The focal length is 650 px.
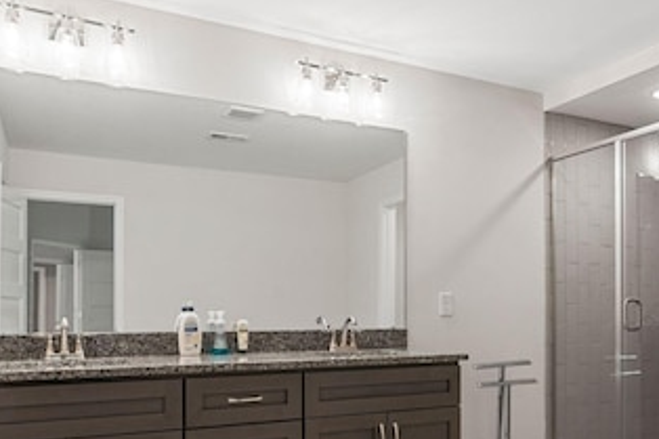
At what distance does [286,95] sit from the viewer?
330 cm

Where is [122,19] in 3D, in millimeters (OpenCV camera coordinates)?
(-871, -836, 2997)

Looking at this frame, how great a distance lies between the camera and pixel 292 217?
3224mm

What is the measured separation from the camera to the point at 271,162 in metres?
3.24

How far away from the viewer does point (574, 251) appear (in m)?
3.83

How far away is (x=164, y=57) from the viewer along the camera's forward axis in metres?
3.06

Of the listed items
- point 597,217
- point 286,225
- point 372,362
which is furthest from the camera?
point 597,217

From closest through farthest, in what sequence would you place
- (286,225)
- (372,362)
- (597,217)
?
(372,362) < (286,225) < (597,217)

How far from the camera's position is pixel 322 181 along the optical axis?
10.9 feet

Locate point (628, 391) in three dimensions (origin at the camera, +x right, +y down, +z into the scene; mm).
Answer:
(1665, 954, 3431)

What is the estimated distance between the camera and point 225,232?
3.08 m

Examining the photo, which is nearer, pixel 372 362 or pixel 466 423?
pixel 372 362

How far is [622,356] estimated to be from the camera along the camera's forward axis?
3461 millimetres

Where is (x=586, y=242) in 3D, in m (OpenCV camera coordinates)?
(1.54, 0.14, 3.80)

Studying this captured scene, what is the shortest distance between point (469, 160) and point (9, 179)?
2287mm

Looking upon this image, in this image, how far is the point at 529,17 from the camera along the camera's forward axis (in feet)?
10.1

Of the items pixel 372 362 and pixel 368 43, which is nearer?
pixel 372 362

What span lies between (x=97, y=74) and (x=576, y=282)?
2.76 m

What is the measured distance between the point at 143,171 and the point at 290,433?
1318 millimetres

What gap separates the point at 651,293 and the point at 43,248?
118 inches

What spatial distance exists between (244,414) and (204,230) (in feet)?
3.09

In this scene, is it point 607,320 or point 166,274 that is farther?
point 607,320

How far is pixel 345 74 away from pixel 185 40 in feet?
2.58
